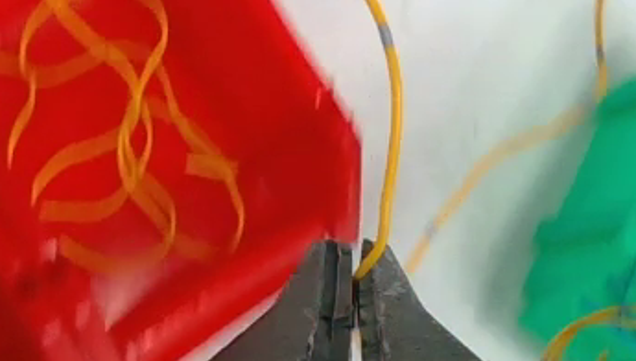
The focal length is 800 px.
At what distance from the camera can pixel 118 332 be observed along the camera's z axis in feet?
0.995

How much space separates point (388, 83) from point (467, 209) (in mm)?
76

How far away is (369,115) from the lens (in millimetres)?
402

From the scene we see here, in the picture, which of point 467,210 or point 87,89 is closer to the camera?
point 87,89

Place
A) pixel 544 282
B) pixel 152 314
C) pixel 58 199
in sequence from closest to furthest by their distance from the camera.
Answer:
pixel 152 314 < pixel 58 199 < pixel 544 282

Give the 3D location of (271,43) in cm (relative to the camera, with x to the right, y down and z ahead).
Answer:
(-1.8, -5.3, 31.1)

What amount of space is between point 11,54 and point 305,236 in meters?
0.142

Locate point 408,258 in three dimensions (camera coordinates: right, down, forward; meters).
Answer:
(0.044, 0.038, 0.396)

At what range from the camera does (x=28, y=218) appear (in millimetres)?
263

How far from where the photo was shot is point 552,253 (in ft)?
1.325

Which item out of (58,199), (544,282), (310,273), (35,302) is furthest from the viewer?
(544,282)

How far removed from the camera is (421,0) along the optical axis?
1.397 ft

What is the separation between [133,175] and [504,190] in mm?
193

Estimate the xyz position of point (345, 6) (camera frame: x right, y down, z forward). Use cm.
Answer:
(1.4, -8.9, 40.8)

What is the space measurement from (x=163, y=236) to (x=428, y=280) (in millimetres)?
133

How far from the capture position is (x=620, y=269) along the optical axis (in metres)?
0.354

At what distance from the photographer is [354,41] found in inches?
15.98

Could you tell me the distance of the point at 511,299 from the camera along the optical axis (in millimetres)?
414

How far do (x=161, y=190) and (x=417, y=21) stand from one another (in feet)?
0.542

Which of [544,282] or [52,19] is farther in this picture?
[544,282]

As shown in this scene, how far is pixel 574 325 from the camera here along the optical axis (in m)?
0.375

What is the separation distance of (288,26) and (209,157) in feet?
0.262

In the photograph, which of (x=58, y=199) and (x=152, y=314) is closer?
(x=152, y=314)
